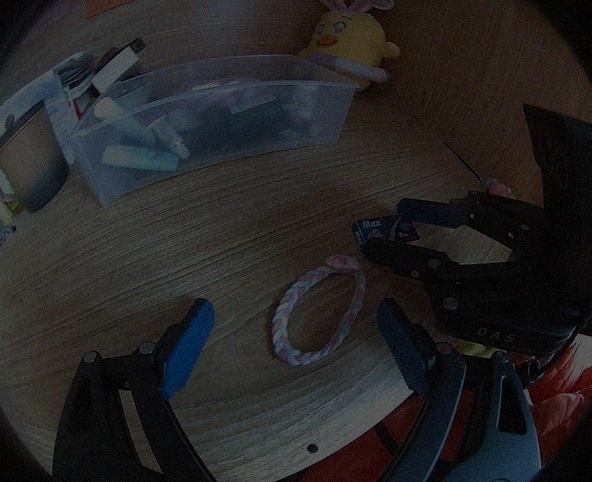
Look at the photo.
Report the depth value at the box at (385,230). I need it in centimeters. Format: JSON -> {"estimate_cm": 15.6}
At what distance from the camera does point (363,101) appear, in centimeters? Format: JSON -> {"estimate_cm": 34.8}
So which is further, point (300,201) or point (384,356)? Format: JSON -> {"estimate": "point (300,201)"}
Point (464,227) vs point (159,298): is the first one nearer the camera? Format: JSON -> {"estimate": false}
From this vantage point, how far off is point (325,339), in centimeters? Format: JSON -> {"estimate_cm": 11.7}
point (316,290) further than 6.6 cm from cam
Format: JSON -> {"estimate": true}
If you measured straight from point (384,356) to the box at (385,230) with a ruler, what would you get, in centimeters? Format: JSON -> {"estimate_cm": 8.6}
